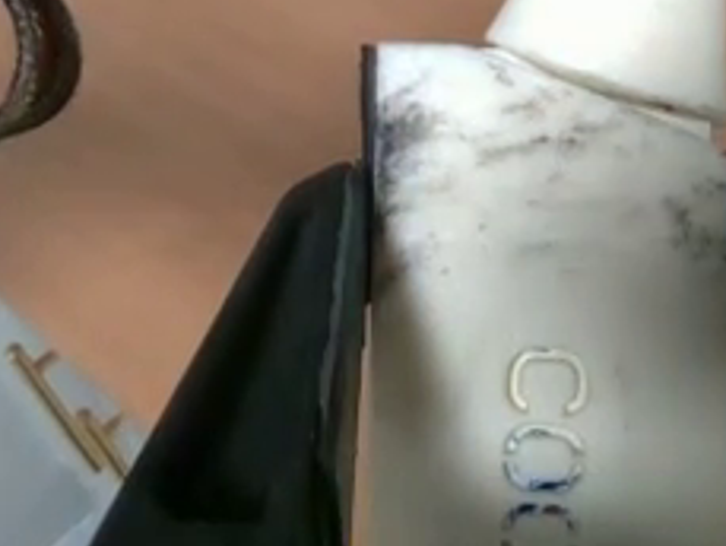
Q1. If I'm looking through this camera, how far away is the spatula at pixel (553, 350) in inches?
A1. approximately 4.7 in

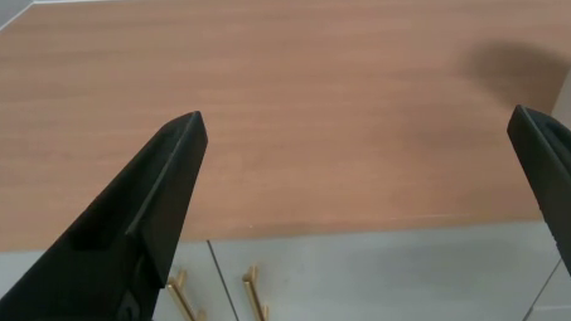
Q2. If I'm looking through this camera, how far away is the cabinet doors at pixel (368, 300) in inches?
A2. approximately 20.3 in

